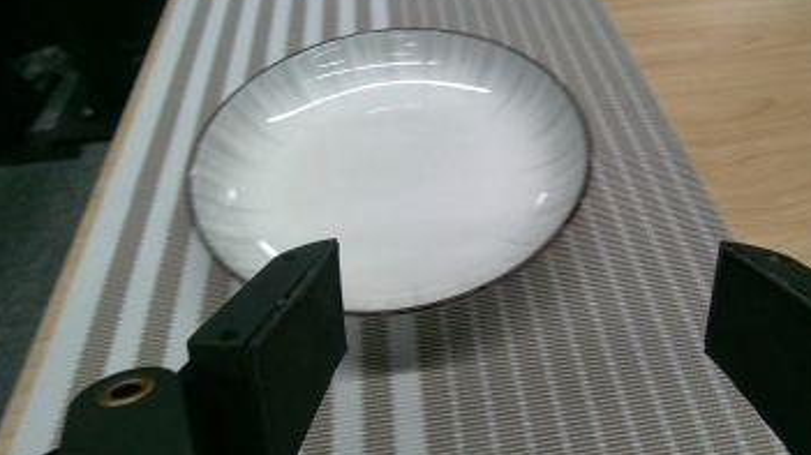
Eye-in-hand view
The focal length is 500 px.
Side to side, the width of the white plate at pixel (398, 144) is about 174 millimetres.
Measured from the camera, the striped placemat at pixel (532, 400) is 189 millimetres away.
